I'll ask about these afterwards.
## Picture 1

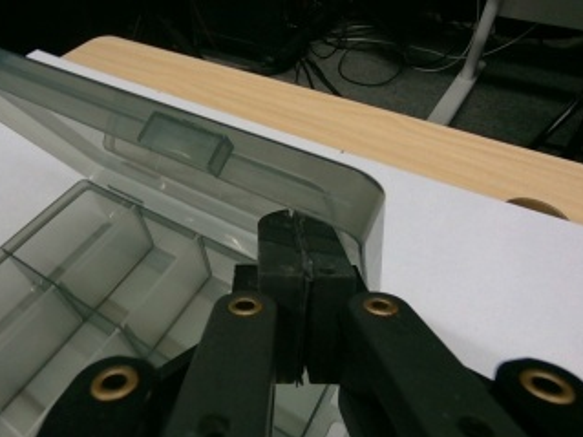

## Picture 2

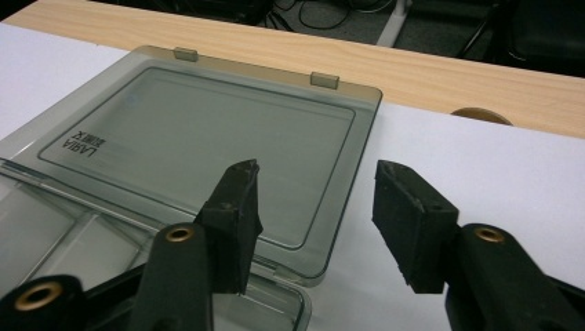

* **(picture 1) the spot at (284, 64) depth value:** 159 cm
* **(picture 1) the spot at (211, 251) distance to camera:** 23 cm
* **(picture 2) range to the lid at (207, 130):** 21 cm
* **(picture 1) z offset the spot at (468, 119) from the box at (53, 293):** 118 cm
